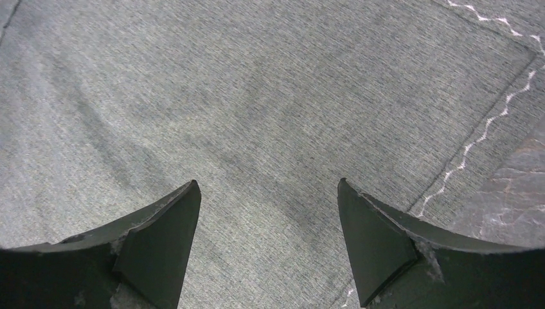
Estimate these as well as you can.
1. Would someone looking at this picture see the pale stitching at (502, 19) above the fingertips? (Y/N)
Y
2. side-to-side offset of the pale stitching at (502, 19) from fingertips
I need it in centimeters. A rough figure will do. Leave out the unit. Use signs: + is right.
16
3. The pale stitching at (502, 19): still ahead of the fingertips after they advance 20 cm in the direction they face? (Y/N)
N
